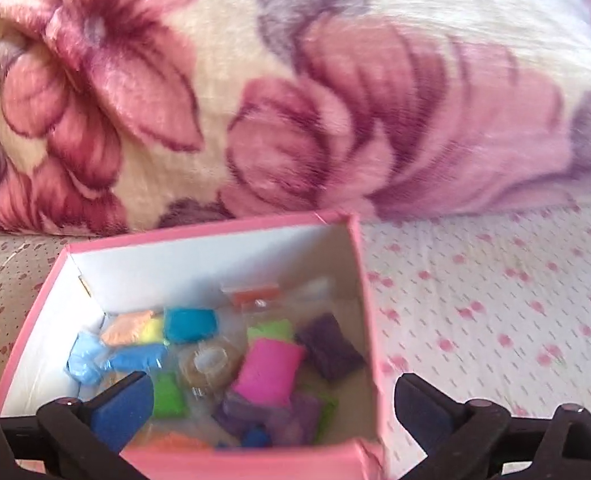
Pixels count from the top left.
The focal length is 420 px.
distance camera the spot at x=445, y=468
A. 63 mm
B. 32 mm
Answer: A
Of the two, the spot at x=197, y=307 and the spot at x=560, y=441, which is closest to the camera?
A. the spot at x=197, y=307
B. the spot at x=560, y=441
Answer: B
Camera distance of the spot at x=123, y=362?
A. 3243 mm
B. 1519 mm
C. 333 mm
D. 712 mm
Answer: C
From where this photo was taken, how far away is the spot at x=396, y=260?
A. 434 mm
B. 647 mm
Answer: A
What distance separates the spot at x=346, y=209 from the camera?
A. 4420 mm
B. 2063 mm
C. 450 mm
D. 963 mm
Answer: C
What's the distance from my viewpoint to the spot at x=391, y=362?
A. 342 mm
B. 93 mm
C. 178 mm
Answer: A
